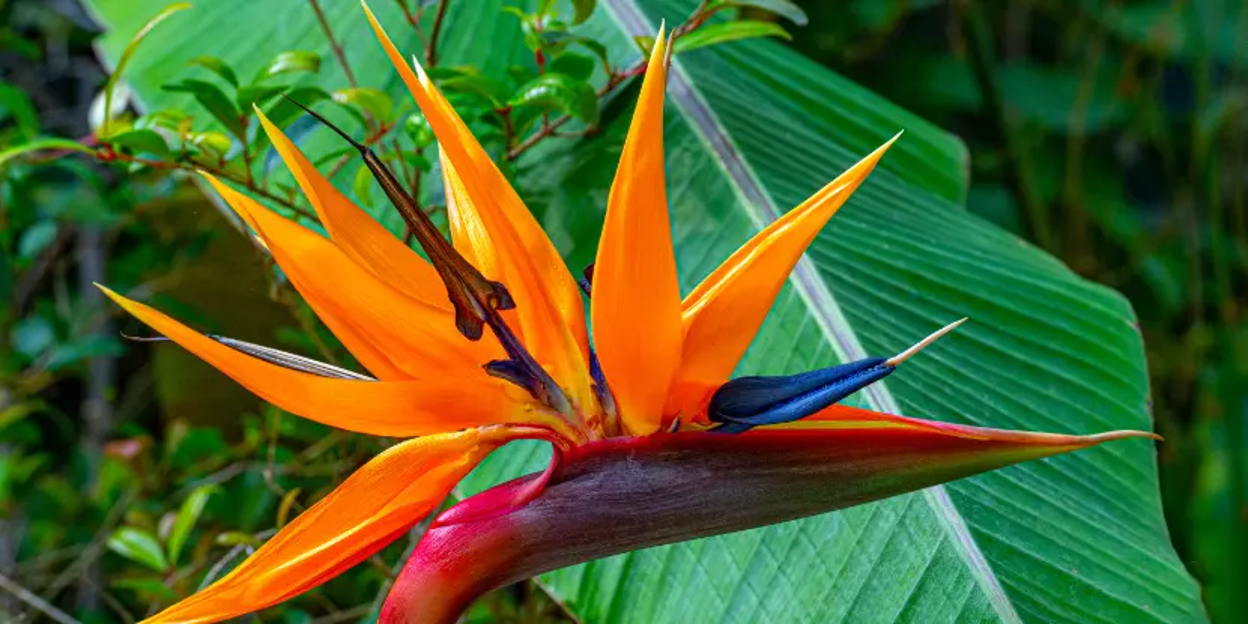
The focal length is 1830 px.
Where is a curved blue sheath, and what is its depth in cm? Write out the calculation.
Position in the image: (790, 394)
Opposite edges: (708, 415), (895, 367)
Apparent span = √((895 - 708)² + (415 - 367)²) = 193 px
Actual span ≈ 3.9 cm
Depth = focal length · actual span / apparent span = 1830 · 3.9 / 193 = 37.0 cm
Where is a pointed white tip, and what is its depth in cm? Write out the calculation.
Position in the image: (922, 343)
Opposite edges: (886, 364), (967, 319)
Apparent span = √((967 - 886)² + (364 - 319)²) = 93 px
Actual span ≈ 1.9 cm
Depth = focal length · actual span / apparent span = 1830 · 1.9 / 93 = 37.4 cm
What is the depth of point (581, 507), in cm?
37.0
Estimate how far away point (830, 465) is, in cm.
37.1
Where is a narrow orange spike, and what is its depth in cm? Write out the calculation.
Position in the image: (358, 394)
Opposite edges: (101, 286), (566, 430)
Apparent span = √((566 - 101)² + (430 - 286)²) = 487 px
Actual span ≈ 10.0 cm
Depth = focal length · actual span / apparent span = 1830 · 10.0 / 487 = 37.6 cm
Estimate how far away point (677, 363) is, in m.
0.38
